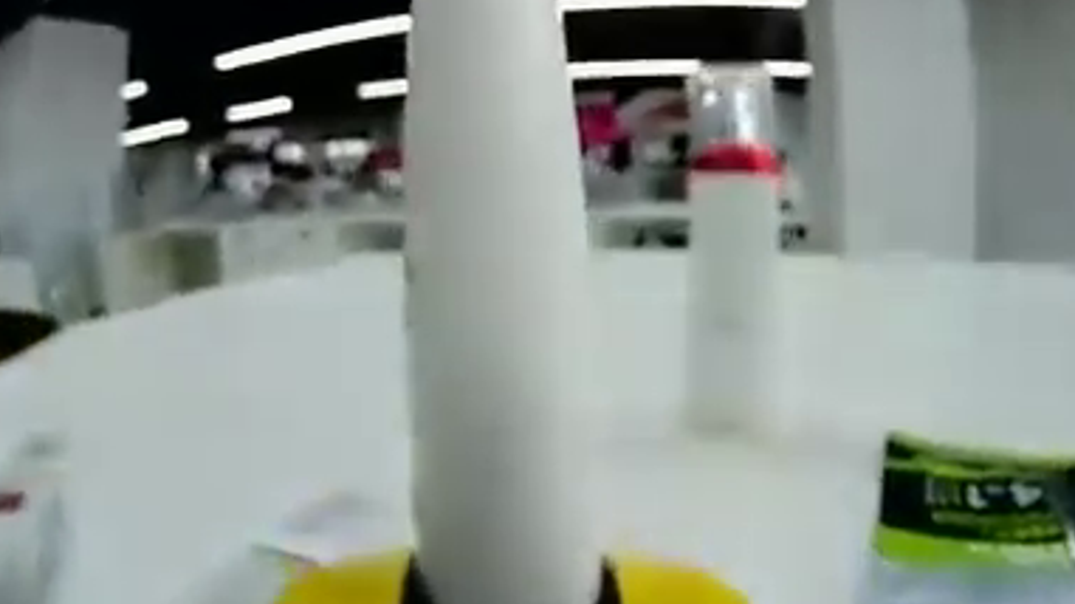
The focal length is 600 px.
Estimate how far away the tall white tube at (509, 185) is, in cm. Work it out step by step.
Physical size ≈ 2.7 cm
Endpoints: (407, 189), (579, 183)
Apparent size = sqrt((579 - 407)^2 + (189 - 183)^2) = 172 px
Depth = focal length * physical size / apparent size = 600 * 2.7 / 172 = 9.4 cm
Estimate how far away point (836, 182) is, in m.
2.41
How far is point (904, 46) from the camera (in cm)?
206.7
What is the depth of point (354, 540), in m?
0.19
